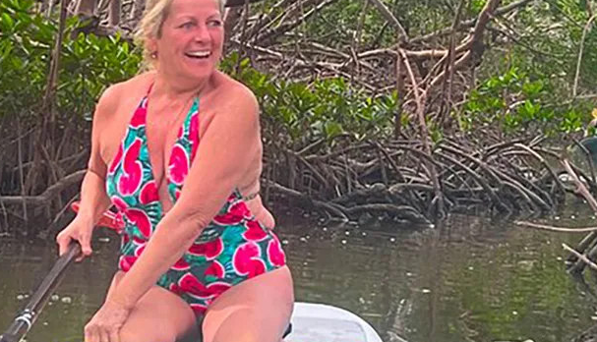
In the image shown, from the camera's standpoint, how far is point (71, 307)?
4.80 metres

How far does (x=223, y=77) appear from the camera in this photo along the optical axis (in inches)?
99.9

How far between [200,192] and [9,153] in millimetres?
4411

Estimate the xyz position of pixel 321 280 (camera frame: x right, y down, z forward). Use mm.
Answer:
(115, 557, 5733)

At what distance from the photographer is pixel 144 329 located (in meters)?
2.48

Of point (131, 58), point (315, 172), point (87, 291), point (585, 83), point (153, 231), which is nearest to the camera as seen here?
point (153, 231)

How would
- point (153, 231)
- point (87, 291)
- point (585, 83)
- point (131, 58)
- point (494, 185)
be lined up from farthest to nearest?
point (585, 83) → point (494, 185) → point (131, 58) → point (87, 291) → point (153, 231)

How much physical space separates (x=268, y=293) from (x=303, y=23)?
8.37 metres

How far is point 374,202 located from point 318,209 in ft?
1.63

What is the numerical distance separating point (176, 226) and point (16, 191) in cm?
447

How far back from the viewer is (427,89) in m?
9.46

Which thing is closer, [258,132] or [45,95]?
[258,132]

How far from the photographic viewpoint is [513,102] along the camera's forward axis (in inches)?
474

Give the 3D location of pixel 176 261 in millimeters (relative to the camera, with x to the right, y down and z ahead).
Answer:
(-266, 198, 2471)

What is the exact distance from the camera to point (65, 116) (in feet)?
21.6

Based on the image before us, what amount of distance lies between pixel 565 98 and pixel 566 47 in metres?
0.62

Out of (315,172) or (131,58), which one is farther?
(315,172)

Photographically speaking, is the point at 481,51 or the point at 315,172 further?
the point at 481,51

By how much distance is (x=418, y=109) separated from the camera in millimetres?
8438

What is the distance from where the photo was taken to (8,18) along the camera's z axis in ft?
19.3

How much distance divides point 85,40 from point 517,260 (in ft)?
9.59

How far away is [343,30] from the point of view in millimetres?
11670

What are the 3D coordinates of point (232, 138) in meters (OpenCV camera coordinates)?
(-0.14, -0.07, 2.44)
